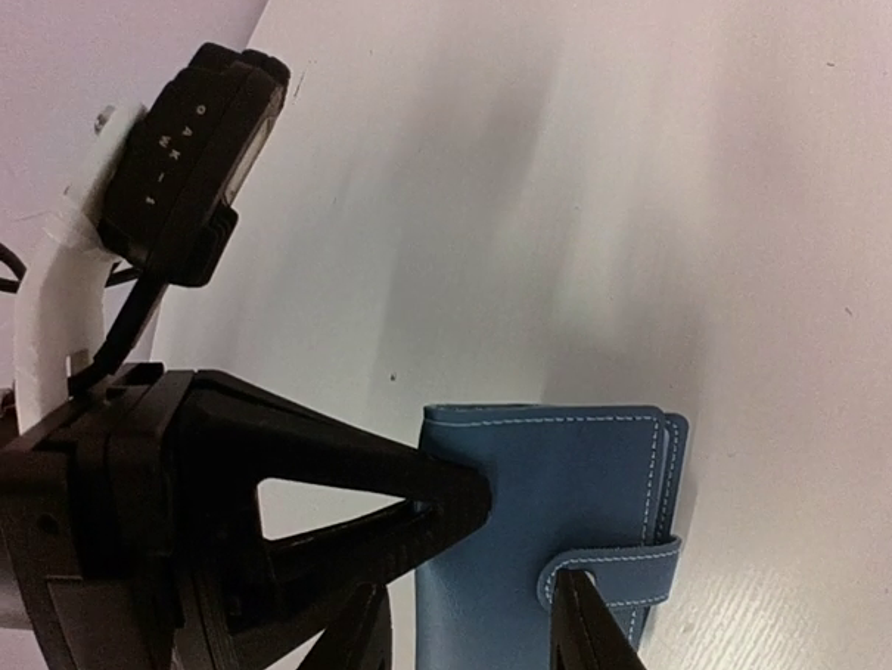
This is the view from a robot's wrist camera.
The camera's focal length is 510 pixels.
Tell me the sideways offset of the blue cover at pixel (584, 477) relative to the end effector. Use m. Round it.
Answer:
Right by 0.04 m.
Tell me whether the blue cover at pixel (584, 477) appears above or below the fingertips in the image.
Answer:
Above.
